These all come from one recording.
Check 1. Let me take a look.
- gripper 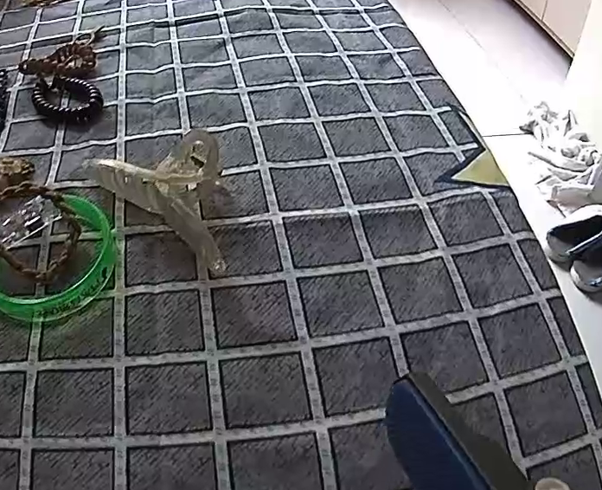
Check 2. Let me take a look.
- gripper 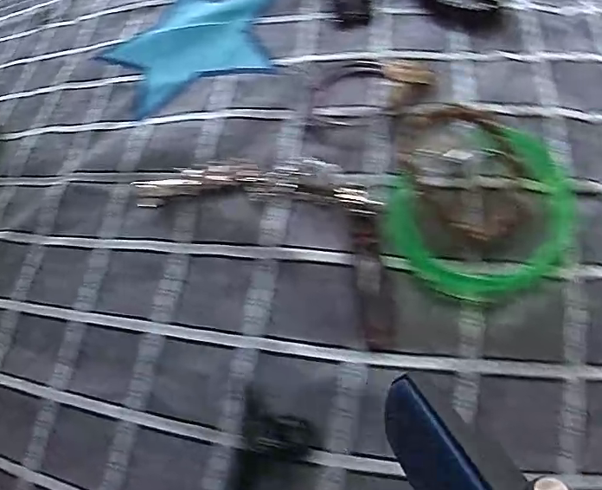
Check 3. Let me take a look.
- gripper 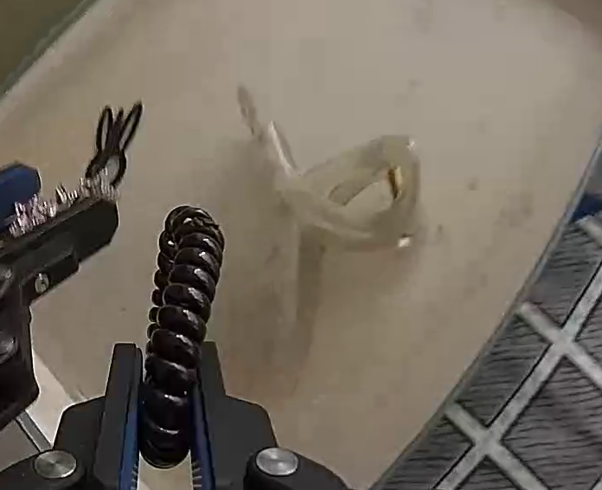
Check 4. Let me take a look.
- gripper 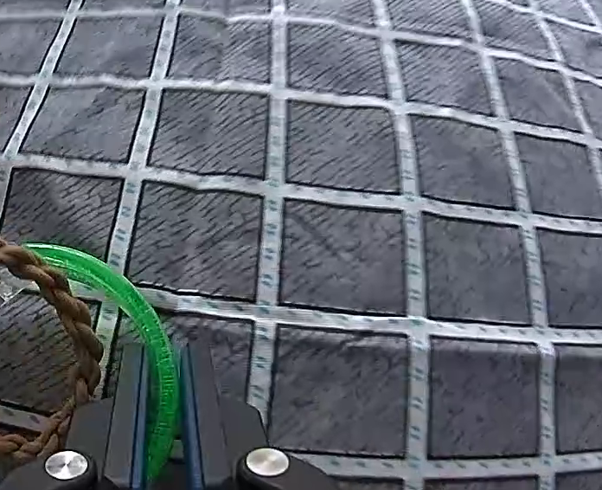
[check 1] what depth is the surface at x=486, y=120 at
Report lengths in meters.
Somewhere near 1.282 metres.
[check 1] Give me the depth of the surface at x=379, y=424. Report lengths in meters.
I'd estimate 0.224 metres.
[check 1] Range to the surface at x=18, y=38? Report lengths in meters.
Approximately 0.405 metres.
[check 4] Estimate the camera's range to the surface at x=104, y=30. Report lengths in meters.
0.184 metres or so.
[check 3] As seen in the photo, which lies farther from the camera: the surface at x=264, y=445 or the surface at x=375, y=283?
Probably the surface at x=375, y=283.
